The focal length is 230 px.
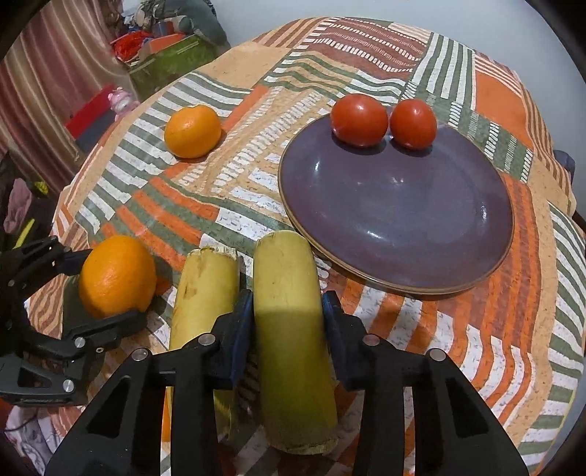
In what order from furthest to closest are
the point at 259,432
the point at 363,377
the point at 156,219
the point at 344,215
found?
the point at 156,219
the point at 344,215
the point at 259,432
the point at 363,377

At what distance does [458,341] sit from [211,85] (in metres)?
0.404

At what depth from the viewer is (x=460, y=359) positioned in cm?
8.1

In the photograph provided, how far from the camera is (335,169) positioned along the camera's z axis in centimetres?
17.0

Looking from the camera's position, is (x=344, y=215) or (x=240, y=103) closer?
(x=344, y=215)

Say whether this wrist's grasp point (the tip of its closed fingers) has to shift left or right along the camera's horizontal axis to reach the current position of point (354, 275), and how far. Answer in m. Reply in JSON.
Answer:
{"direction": "right", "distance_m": 0.037}

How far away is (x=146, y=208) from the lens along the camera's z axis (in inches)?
7.50

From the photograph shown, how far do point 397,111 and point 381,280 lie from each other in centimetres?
14.5

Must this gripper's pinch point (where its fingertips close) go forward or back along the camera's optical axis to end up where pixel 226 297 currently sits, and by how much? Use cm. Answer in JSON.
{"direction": "back", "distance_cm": 2.0}

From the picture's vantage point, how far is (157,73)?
0.876 m

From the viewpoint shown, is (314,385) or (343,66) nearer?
(314,385)

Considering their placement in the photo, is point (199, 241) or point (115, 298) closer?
point (115, 298)

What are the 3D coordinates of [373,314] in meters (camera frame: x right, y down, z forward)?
(0.047, 0.038, 0.111)

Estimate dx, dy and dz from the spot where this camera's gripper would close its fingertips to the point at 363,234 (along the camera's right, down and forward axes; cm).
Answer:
(4.9, -4.2, 1.0)

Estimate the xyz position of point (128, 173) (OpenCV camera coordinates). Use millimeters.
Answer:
(-207, -92, 235)

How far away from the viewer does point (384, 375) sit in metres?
0.057

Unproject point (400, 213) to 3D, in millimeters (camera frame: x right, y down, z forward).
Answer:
(80, -21, 144)

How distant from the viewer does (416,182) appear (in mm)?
154

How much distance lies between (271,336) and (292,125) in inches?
7.87

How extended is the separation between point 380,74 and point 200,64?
1364 millimetres

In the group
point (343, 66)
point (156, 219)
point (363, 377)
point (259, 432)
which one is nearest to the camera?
point (363, 377)

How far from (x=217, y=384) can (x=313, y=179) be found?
0.145m

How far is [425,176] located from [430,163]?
21 mm

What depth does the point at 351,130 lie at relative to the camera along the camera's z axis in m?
0.161

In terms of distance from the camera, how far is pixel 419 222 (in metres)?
0.136

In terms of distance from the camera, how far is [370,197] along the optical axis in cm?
15.4

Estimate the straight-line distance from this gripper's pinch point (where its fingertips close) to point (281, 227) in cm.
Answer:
5.1
